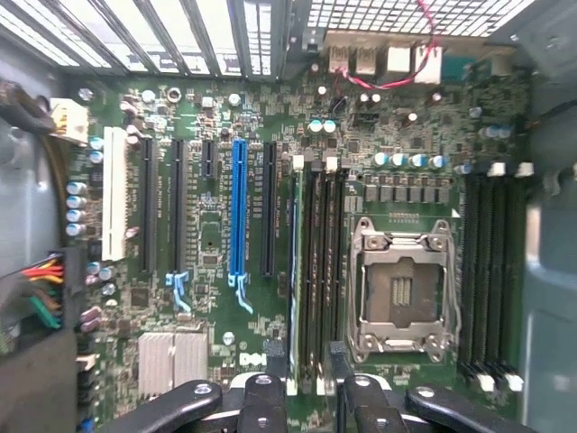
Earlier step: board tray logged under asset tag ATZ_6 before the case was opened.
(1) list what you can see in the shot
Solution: A green motherboard in a metal case, RAM slots, a RAM stick, a CPU socket, expansion slots, a silver heatsink, some cables and black gripper fingers.
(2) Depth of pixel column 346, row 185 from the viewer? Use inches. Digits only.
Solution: 9.9
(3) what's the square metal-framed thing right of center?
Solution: It's a CPU socket with its metal retention frame.
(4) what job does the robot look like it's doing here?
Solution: It looks like the gripper is installing or removing a memory stick on a computer motherboard.
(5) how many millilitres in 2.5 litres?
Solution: 2500 mL
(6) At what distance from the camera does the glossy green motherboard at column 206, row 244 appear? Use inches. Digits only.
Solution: 9.7
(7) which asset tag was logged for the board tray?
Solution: ATZ_6
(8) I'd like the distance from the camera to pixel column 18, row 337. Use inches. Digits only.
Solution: 7.8
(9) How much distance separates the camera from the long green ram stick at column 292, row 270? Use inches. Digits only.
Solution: 9.8
